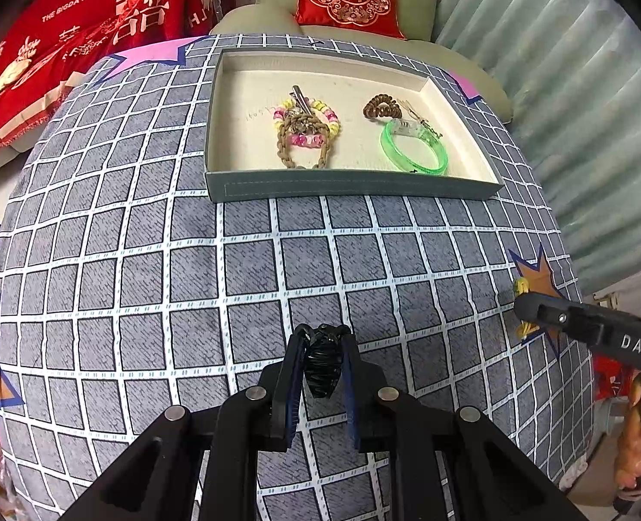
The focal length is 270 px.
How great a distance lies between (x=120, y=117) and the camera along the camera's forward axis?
0.643 feet

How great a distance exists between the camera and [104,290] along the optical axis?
0.140 meters

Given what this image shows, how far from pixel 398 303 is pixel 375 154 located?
14.2 cm

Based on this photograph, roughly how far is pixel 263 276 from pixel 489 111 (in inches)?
20.96

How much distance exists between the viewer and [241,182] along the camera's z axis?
0.167m

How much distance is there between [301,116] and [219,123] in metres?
0.075

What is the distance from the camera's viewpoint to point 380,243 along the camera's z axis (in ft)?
0.661

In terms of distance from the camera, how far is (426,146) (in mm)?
265

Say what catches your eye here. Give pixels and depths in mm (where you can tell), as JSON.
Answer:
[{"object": "tray", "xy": [346, 189], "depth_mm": 202}, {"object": "checked table", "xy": [148, 281], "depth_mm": 151}, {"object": "black hair tie", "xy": [323, 368]}]

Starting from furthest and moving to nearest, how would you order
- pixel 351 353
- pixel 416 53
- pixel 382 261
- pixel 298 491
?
pixel 416 53, pixel 382 261, pixel 298 491, pixel 351 353

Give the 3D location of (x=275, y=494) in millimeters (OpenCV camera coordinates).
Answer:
(-29, 146, 117)

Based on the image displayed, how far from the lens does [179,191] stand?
0.585ft

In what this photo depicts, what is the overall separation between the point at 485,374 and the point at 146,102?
1.430 ft

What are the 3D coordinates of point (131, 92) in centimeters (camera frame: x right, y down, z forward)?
(-22.8, -20.8, 21.3)

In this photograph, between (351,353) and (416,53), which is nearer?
(351,353)

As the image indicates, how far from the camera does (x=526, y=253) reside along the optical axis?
0.832 ft

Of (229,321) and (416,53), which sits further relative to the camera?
(416,53)

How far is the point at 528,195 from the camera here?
1.035 feet
